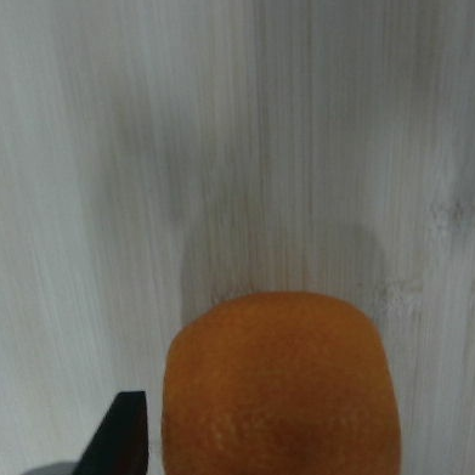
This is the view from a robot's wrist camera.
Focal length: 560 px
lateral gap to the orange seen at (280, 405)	1.0 centimetres to the left.
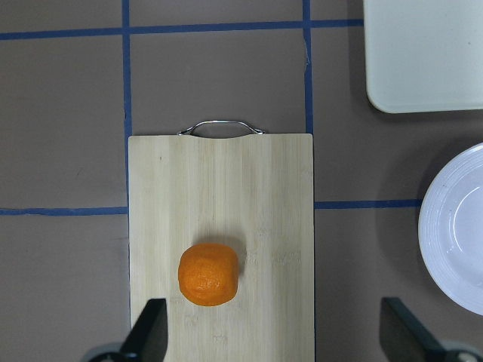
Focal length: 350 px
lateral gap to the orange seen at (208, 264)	5.2 centimetres to the left.
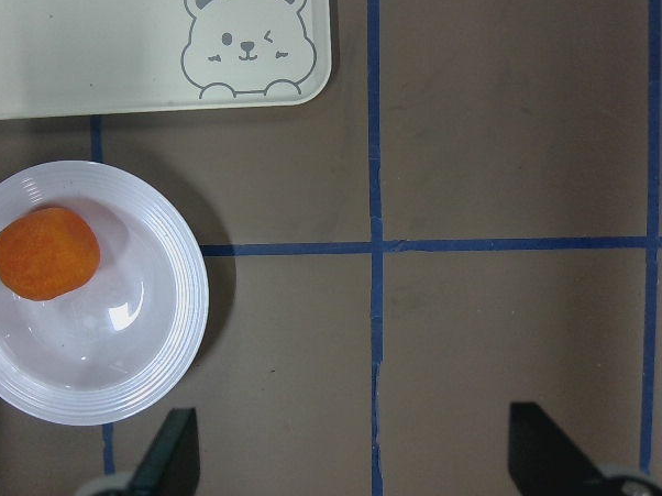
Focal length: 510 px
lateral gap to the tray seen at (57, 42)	23.2 centimetres to the left.
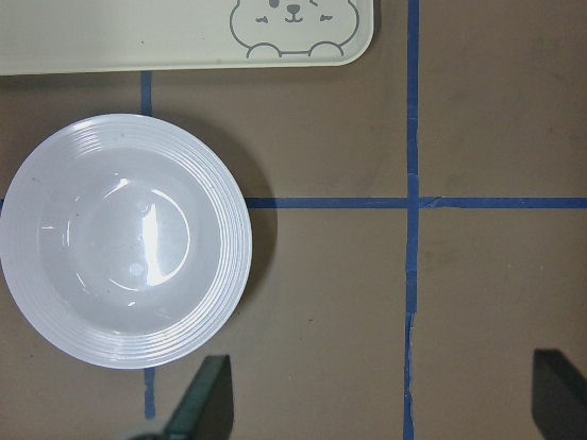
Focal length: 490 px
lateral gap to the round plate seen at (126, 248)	21.1 centimetres to the left.
